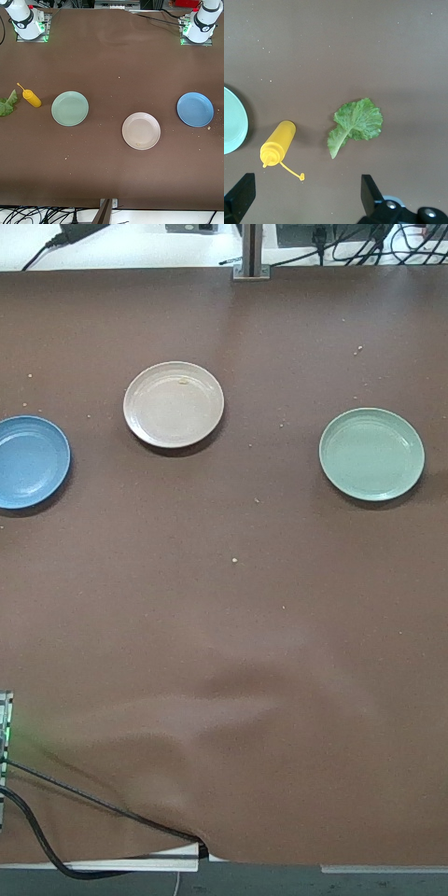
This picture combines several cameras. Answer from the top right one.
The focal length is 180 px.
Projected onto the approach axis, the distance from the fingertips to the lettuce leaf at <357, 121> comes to 28.8 cm.
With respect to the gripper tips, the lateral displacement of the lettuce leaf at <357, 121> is 10.1 cm to the right.
